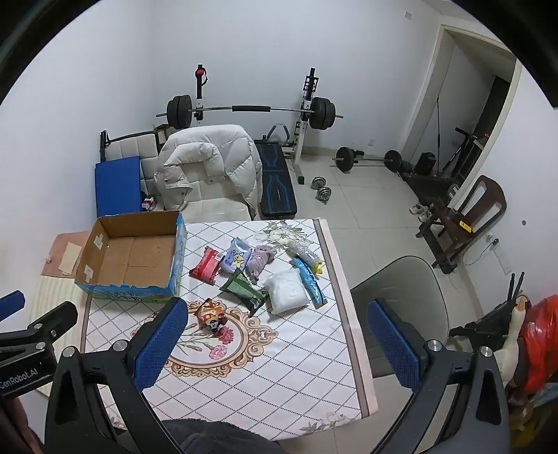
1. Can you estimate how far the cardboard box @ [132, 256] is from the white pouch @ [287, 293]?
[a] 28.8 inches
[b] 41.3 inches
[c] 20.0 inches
c
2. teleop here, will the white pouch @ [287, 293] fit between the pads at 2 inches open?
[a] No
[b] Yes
a
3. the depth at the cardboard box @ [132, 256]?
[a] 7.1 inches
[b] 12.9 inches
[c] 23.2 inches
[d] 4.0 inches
c
